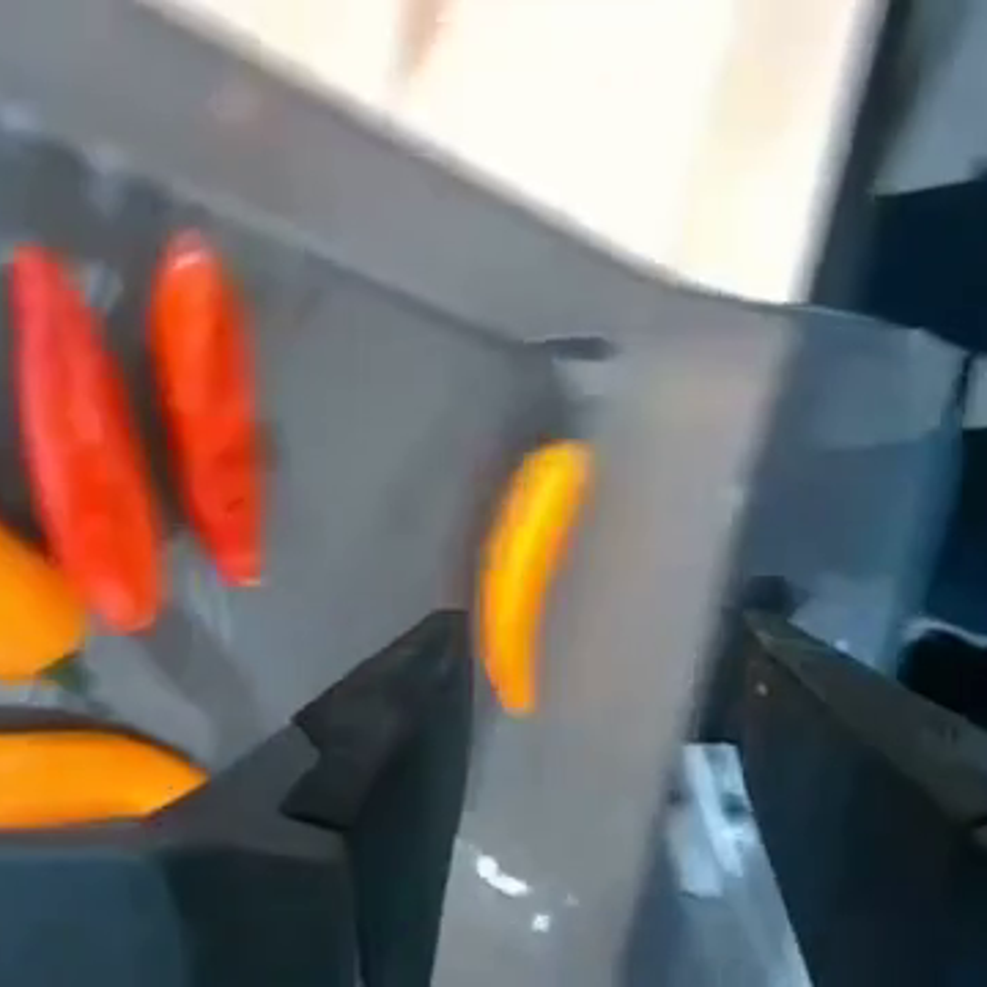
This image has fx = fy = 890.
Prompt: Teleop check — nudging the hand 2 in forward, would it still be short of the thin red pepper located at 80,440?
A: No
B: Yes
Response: A: No

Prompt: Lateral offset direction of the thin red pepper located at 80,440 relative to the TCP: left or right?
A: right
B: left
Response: B: left

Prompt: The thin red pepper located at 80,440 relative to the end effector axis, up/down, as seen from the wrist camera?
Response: up: 0.7 in

